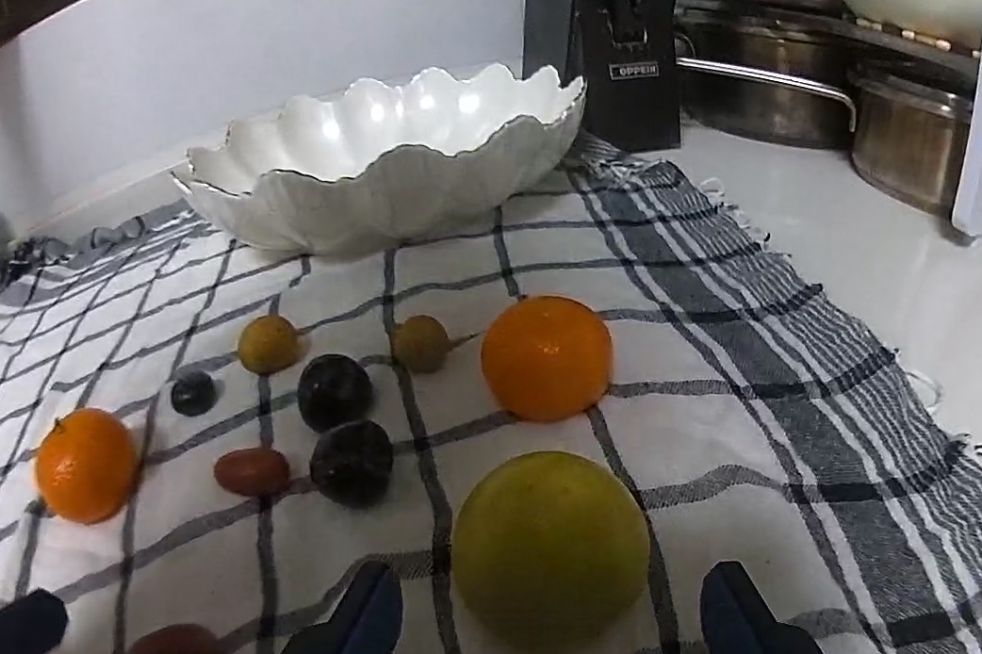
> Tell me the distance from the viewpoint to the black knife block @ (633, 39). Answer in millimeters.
It's 369 mm away.
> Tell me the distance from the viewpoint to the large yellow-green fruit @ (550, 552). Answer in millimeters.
It's 121 mm away.
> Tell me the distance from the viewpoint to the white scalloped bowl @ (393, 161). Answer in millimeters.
It's 240 mm away.
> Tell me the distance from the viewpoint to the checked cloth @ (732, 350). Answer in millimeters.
It's 225 mm away.
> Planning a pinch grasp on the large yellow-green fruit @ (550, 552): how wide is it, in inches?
It measures about 1.8 in.
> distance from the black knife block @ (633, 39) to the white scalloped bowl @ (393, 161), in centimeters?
25.0 cm
